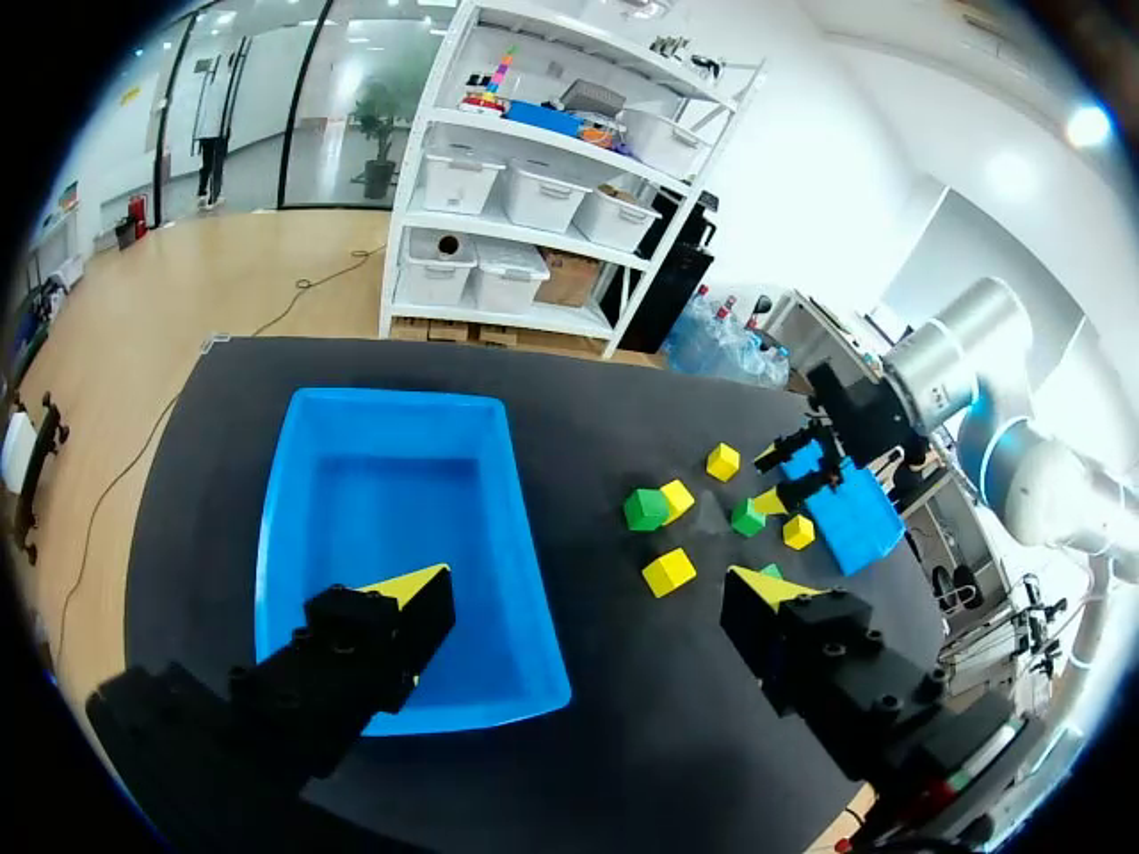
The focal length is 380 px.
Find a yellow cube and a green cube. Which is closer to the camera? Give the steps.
Yellow cube: pixel (670, 570), depth ~ 30.2 cm
Green cube: pixel (646, 507), depth ~ 33.8 cm
Depths: 30.2 < 33.8
Closer to the camera: yellow cube
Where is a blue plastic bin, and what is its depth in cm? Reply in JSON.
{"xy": [394, 484], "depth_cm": 28.0}
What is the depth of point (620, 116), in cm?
121.0
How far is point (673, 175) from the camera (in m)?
1.253
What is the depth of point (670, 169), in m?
1.229
